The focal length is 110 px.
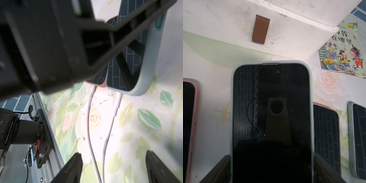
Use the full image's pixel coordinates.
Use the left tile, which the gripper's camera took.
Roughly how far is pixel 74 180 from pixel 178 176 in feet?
0.315

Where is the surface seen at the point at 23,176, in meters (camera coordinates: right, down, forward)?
(-0.211, 0.254, 0.374)

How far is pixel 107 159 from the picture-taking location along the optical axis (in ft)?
0.504

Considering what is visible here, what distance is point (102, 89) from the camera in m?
0.210

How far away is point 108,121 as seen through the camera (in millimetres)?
174

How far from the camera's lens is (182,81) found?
0.106 m

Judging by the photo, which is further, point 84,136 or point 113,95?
point 84,136

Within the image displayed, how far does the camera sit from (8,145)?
30.5 cm

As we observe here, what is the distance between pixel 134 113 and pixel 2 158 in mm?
739

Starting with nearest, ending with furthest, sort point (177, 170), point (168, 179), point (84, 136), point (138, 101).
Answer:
point (168, 179)
point (177, 170)
point (138, 101)
point (84, 136)

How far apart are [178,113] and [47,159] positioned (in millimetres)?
314

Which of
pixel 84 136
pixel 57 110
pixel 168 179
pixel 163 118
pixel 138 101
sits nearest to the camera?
pixel 168 179

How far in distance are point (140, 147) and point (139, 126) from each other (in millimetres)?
24

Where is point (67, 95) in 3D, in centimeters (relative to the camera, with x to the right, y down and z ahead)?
(-6.3, 1.1, 31.7)

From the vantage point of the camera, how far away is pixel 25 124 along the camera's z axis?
334 millimetres

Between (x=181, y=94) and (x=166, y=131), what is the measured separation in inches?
1.68

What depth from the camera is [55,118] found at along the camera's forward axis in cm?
33.2

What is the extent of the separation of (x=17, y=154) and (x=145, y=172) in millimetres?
542

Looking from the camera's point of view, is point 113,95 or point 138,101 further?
point 113,95

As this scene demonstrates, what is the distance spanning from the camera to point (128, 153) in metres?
0.131

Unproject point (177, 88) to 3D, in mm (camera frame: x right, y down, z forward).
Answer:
(101, -3, 108)

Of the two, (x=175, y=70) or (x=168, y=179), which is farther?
(x=175, y=70)

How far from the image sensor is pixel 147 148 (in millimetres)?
114
